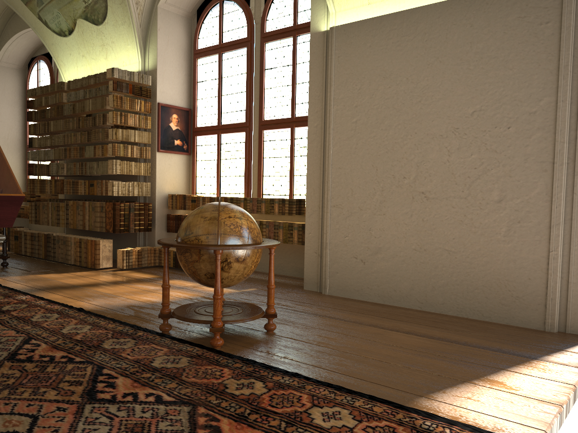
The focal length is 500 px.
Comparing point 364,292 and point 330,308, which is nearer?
point 330,308

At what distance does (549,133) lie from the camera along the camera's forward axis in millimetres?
5625

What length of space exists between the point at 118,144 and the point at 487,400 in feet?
26.4

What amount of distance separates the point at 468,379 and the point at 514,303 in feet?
7.23

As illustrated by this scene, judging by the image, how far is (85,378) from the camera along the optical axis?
3853 mm

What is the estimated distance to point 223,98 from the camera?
10227mm

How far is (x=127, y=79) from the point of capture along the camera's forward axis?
9.64 meters

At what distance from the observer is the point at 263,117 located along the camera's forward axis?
9561 mm

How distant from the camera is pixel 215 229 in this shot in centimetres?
487

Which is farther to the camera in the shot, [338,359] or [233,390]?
[338,359]

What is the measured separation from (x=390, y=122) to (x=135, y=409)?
5015 mm

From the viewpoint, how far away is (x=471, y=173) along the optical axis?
6179mm

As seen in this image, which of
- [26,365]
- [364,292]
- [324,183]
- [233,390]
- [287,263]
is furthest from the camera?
[287,263]

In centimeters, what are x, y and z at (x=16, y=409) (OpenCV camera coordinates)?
(-178, 120, 327)

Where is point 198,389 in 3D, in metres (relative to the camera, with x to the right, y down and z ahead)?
(-0.66, 1.20, 3.68)

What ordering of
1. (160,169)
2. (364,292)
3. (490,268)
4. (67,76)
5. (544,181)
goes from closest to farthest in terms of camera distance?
(544,181) → (490,268) → (364,292) → (160,169) → (67,76)

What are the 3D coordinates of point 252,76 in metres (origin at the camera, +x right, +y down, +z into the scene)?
(-0.72, -2.91, 9.69)

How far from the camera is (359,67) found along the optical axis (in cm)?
712

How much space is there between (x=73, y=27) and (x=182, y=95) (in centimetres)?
303

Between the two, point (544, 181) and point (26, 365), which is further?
point (544, 181)

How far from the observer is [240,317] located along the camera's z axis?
503 centimetres

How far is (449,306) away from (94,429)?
468 centimetres

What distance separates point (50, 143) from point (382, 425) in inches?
407
